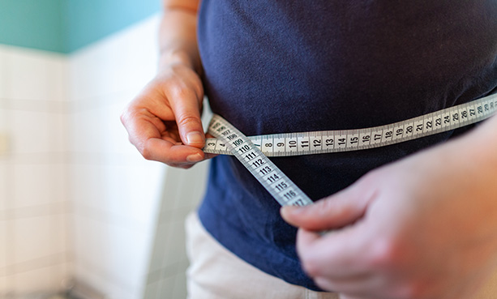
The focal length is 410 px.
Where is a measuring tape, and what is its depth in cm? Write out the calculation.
Position in the image: (330, 143)
Edges: (206, 152), (493, 113)
Span in the image = √((493 − 206)² + (152 − 113)²) = 290 px
Actual span ≈ 24.5 cm
Depth = focal length × actual span ÷ span in the image = 410 × 24.5 ÷ 290 = 34.6 cm
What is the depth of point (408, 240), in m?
0.219
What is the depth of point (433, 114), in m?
0.341
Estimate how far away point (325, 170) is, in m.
0.358
